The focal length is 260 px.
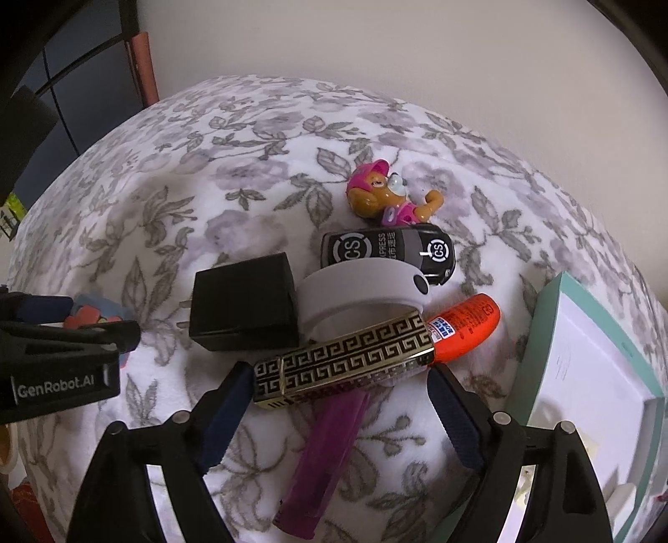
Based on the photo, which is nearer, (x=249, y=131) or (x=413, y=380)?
(x=413, y=380)

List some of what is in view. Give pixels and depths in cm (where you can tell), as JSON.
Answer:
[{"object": "black charger", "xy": [244, 309], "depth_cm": 11.0}, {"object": "orange tube", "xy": [468, 326], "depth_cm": 11.8}, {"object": "black toy car", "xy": [388, 251], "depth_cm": 11.8}, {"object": "teal box", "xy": [539, 330], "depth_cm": 12.2}, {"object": "grey band", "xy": [355, 288]}, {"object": "purple lighter", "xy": [326, 455], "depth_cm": 9.8}]

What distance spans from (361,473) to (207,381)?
0.092m

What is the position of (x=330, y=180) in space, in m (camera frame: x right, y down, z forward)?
(-0.007, -0.093, 0.197)

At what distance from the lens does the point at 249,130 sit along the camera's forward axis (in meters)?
0.249

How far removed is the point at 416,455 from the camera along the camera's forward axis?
0.345ft

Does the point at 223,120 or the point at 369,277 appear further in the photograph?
the point at 223,120

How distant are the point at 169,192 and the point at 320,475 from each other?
0.837ft

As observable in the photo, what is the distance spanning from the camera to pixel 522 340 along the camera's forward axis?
0.441 ft

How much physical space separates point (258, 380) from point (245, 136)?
10.50 inches

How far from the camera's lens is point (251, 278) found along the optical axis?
118 mm

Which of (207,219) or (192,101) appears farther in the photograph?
(192,101)

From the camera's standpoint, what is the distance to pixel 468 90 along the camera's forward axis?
0.817ft

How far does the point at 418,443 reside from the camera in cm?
10.8

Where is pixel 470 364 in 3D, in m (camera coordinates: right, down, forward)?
(0.074, 0.039, 0.128)

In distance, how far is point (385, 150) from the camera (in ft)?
0.737

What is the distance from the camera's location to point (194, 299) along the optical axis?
0.114 metres

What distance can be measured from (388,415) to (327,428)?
0.032 meters
